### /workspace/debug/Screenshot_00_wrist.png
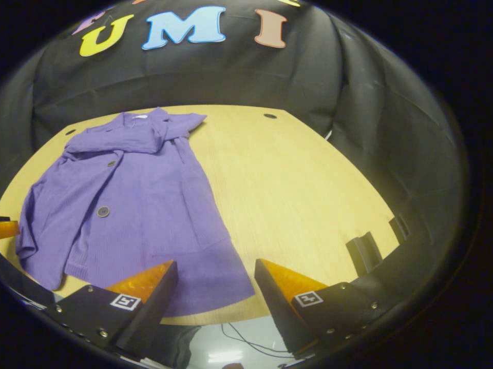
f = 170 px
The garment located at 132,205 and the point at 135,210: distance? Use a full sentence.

The segment joining the garment located at 132,205 and the point at 135,210 has a length of 0.011 meters.

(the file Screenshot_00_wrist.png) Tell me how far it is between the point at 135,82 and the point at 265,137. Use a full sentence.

In the real scene, the point at 135,82 and the point at 265,137 are separated by 0.610 meters, point to point.

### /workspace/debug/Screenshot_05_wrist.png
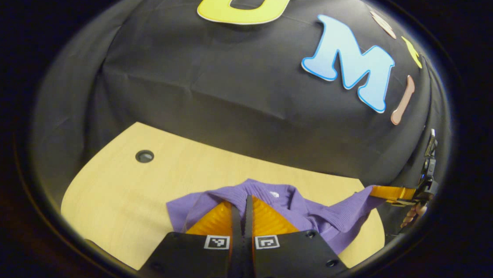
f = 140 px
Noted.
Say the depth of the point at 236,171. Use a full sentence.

The point at 236,171 is at a depth of 0.414 meters.

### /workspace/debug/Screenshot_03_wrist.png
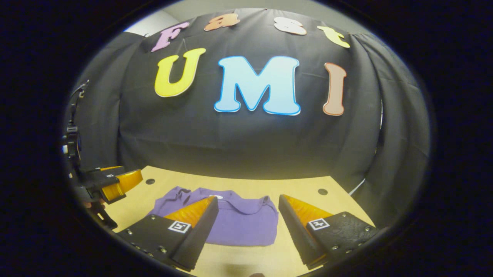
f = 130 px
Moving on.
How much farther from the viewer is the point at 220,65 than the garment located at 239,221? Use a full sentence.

Seen from the camera, the point at 220,65 lies further off than the garment located at 239,221 by about 0.121 meters.

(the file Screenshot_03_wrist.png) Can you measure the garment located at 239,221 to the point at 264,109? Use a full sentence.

Between the garment located at 239,221 and the point at 264,109, the distance is 0.469 meters.

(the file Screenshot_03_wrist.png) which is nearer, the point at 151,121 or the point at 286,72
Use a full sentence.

Of the point at 151,121 and the point at 286,72, nearest the camera position is the point at 286,72.

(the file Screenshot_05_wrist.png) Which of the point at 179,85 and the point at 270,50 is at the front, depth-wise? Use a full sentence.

Of the point at 179,85 and the point at 270,50, nearest the camera position is the point at 270,50.

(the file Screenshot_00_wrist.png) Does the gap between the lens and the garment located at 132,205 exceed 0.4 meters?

No

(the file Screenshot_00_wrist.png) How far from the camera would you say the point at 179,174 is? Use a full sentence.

The point at 179,174 appears at a camera distance of 0.265 meters.

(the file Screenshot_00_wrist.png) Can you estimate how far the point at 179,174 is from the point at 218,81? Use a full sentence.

The actual distance between the point at 218,81 and the point at 179,174 is close to 0.568 meters.

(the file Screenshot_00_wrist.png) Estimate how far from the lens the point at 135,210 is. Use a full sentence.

The photo places the point at 135,210 at a depth of 0.198 meters.

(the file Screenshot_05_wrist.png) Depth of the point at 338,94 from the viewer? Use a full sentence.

The depth at the point at 338,94 is 0.374 meters.

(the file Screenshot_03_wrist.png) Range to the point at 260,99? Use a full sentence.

The distance between the camera and the point at 260,99 comes out to 0.461 meters.

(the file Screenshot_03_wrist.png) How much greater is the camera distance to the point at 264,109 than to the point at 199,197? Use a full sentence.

The additional distance from the camera to the point at 264,109, beyond the point at 199,197, is 0.077 meters.

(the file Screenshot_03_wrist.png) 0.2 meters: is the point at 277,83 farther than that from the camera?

Yes

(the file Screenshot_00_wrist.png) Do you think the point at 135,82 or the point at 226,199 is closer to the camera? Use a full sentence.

Measured from the camera, the closer of the point at 135,82 and the point at 226,199 is the point at 226,199.

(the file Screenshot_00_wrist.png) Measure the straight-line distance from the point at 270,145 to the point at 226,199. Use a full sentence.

Measured in 3D, the distance from the point at 270,145 to the point at 226,199 is 0.235 meters.

